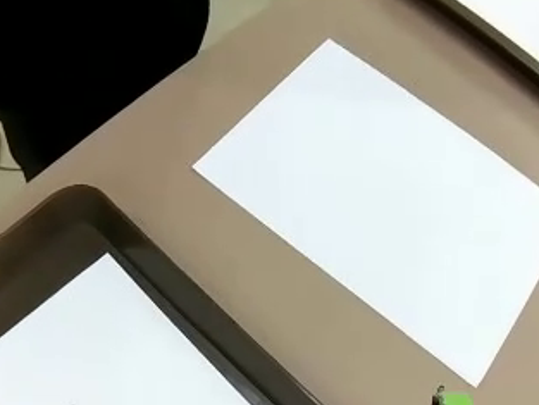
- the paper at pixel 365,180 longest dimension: 29.9cm.
